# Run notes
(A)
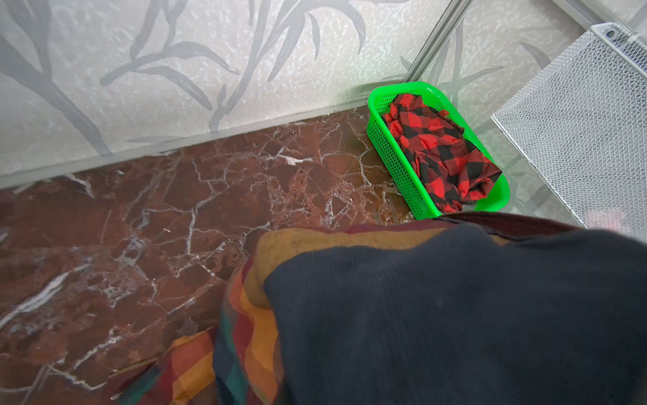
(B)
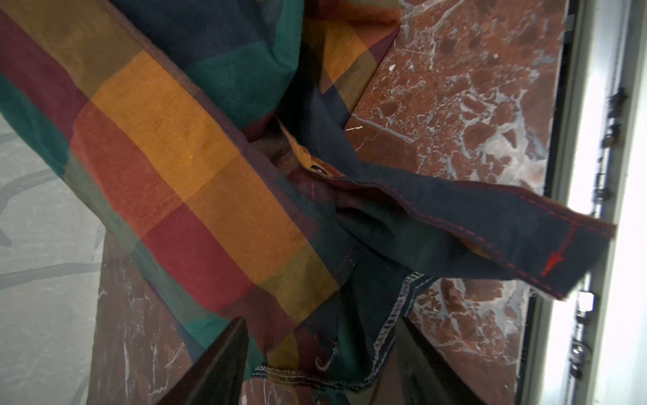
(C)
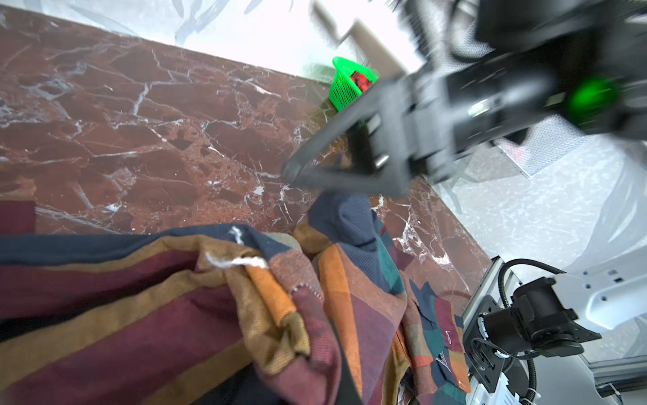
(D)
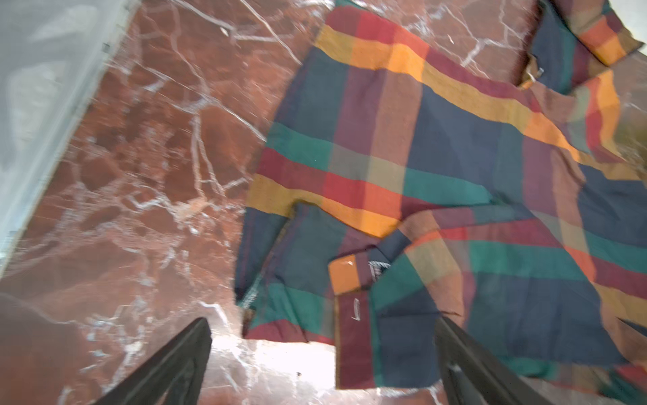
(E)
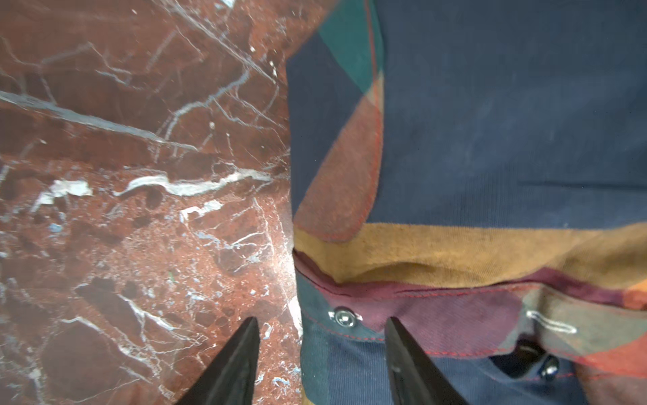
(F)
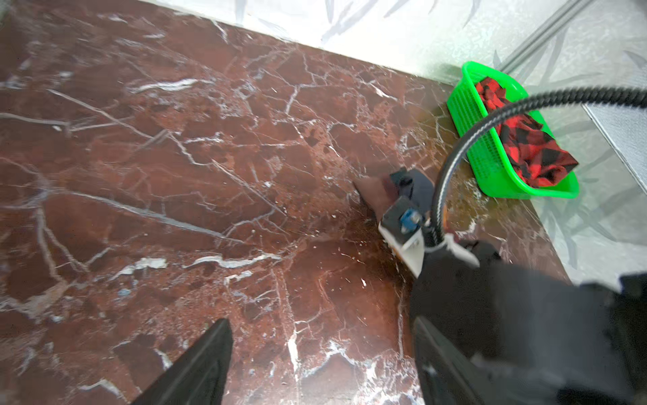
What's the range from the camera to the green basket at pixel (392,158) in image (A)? 0.555 m.
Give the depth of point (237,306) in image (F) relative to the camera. 0.297 m.
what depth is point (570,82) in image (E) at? 0.075 m.
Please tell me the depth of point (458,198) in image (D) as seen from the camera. 0.286 m.
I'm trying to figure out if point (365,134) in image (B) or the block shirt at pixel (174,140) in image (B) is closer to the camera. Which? The block shirt at pixel (174,140) in image (B).
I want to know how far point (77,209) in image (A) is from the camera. 0.386 m.
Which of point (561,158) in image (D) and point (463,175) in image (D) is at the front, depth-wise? Point (463,175) in image (D).
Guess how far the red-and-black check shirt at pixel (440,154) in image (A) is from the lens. 0.573 m.
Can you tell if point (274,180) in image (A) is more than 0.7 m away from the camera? Nope.
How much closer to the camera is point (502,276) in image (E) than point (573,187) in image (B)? 0.022 m.
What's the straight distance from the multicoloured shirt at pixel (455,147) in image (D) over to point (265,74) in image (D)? 0.261 m.
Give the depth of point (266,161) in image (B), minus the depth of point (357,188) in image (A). -0.444 m.
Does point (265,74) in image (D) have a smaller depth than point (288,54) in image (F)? Yep.
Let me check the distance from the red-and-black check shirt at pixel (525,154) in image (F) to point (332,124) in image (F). 0.515 m.
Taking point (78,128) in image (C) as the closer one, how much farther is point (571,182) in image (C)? 0.256 m.
